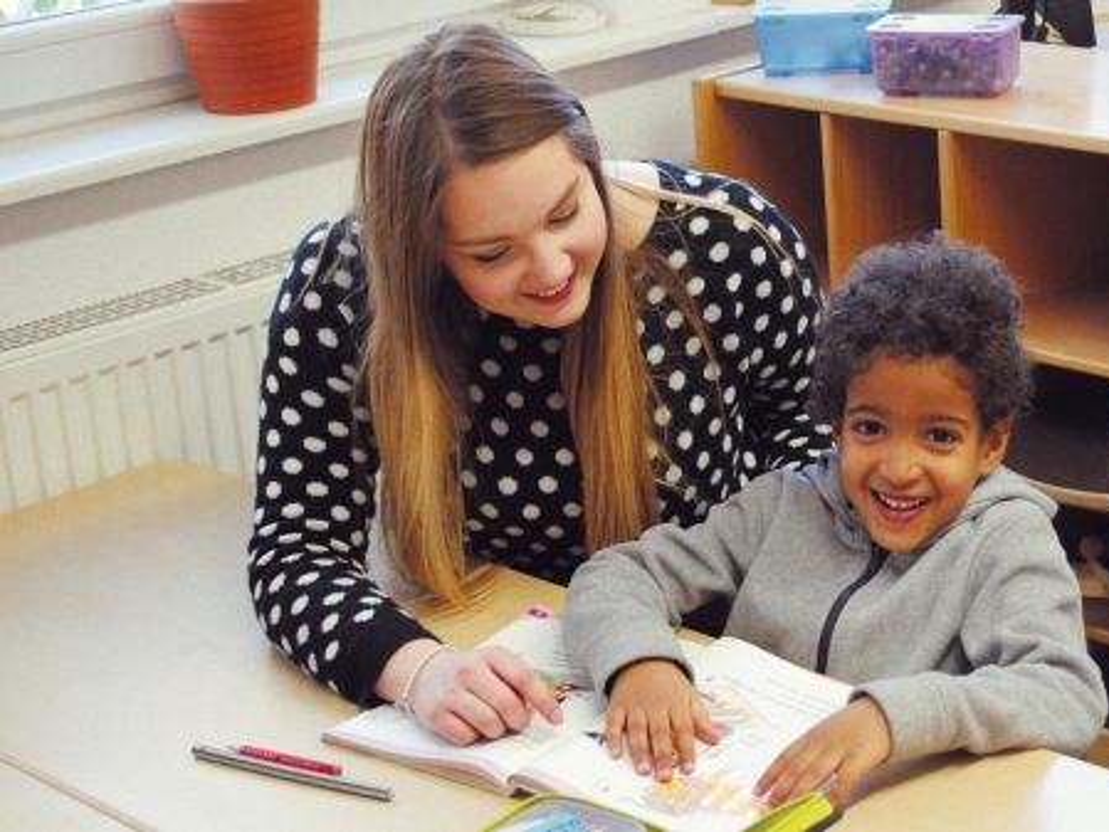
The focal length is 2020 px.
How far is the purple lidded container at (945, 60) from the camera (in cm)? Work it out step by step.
Edge pixels: (871, 55), (1020, 55)
Actual size parallel to the image plane ~ 16.9 cm
Size in the image = 1020 - 871 = 149 px
Distance = focal length * actual size / size in the image = 2020 * 16.9 / 149 = 229.1 cm
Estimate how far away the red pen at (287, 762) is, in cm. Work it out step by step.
Edge pixels: (234, 747), (342, 772)
Actual size parallel to the image plane ~ 8.1 cm
Size in the image = sqrt((342 - 234)**2 + (772 - 747)**2) = 111 px
Distance = focal length * actual size / size in the image = 2020 * 8.1 / 111 = 147.4 cm
